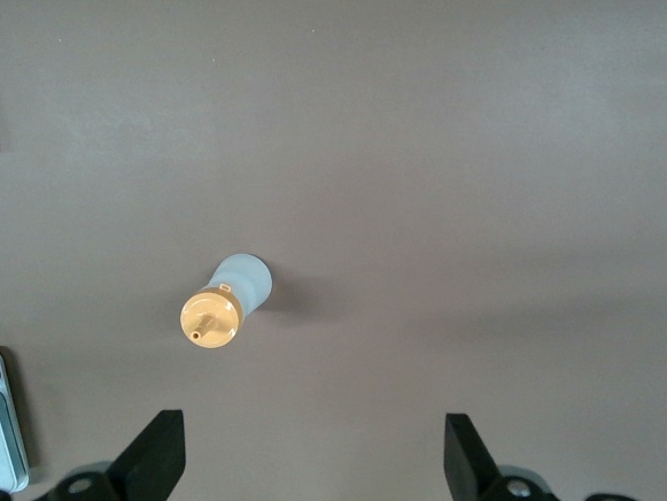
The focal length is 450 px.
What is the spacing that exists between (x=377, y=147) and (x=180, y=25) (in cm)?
26.1

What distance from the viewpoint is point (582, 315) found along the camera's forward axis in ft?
1.802

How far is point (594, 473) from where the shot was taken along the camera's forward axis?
0.588m

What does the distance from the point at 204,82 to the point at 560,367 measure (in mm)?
565

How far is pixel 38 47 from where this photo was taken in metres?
0.522

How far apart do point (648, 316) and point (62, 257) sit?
74.5cm

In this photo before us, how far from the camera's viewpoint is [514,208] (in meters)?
0.530

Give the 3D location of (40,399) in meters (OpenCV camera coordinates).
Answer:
(-0.394, 0.201, 0.601)

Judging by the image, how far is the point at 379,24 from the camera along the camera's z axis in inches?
19.73

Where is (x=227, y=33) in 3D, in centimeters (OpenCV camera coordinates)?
(-12.0, -24.5, 51.0)

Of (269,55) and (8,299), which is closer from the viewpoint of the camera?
(269,55)

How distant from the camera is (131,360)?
1.921ft

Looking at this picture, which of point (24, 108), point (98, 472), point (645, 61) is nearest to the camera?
point (98, 472)

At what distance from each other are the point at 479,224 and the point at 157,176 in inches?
15.46

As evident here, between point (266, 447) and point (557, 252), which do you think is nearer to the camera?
point (557, 252)

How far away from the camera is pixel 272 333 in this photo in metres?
0.571

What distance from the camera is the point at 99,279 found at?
568 mm

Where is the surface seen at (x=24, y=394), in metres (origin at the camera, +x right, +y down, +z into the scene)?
(-0.415, 0.194, 0.601)

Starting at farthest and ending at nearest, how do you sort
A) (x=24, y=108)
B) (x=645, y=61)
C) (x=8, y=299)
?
(x=8, y=299) → (x=24, y=108) → (x=645, y=61)

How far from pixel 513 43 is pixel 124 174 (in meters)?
0.480

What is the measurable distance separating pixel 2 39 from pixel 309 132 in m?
0.365

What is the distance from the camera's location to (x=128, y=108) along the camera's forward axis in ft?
1.736

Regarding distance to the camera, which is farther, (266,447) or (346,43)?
(266,447)
